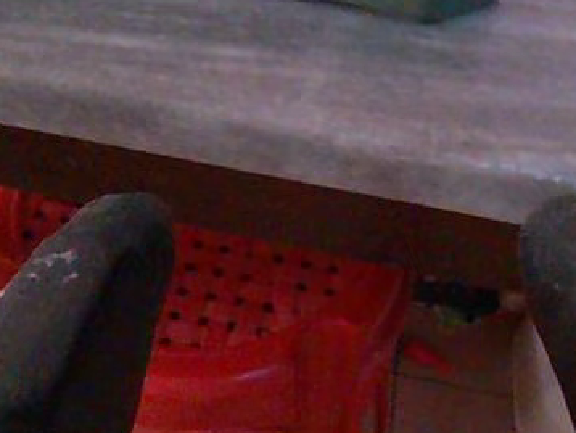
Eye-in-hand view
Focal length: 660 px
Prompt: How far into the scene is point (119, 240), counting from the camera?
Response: 8.0 cm.

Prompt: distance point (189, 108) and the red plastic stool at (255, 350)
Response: 26.1 cm.

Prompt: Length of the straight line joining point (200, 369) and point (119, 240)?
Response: 31.5 cm.

